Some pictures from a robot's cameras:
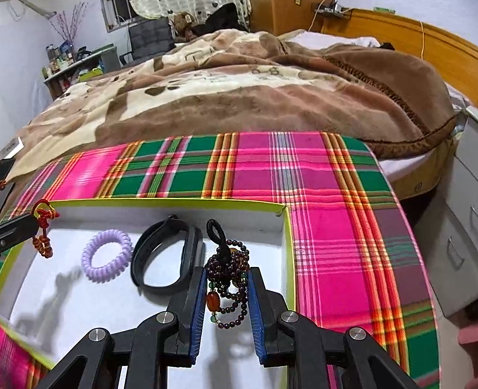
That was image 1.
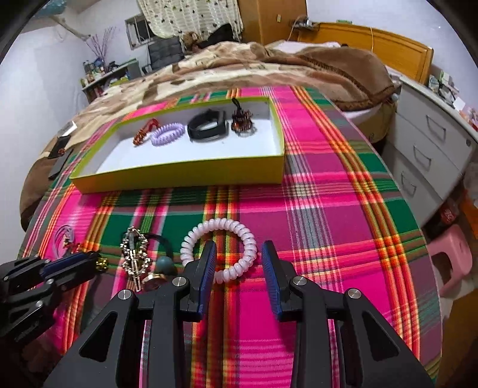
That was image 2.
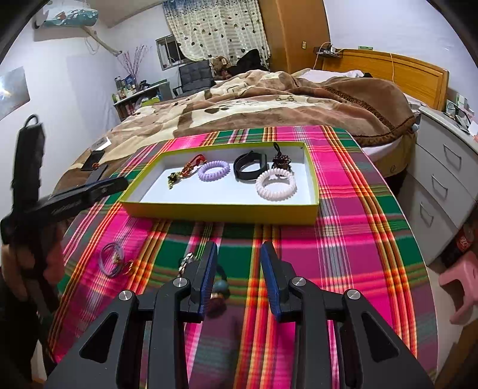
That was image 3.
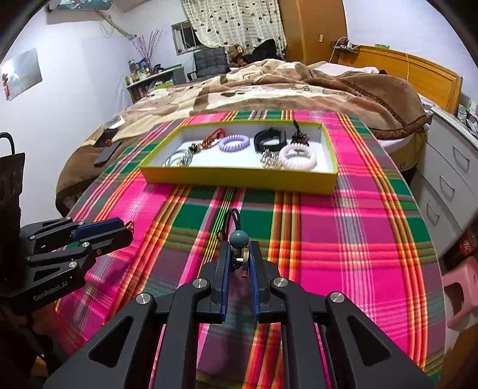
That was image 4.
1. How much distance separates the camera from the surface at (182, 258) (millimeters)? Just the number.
173
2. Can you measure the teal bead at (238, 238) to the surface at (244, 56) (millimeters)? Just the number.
2577
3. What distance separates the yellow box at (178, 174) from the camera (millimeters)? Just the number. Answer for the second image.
166
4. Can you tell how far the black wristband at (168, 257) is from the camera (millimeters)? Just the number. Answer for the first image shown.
171
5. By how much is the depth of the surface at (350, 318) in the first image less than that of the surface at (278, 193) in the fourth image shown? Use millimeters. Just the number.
92
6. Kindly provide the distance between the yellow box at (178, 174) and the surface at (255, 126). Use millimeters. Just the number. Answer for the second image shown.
133
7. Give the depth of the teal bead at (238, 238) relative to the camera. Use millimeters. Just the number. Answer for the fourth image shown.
121
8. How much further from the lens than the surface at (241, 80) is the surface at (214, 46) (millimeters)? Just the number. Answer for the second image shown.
459
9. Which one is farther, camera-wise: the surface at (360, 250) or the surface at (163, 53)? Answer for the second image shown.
surface at (163, 53)
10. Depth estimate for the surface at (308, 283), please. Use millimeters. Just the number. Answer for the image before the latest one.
76
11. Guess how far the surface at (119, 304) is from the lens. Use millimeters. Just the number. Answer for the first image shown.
142
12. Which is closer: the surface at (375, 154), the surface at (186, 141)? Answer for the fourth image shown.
surface at (375, 154)
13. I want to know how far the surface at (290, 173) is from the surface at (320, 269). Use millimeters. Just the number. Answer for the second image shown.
98
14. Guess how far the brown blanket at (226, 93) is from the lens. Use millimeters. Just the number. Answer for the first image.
564
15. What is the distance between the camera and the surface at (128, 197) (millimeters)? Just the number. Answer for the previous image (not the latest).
262
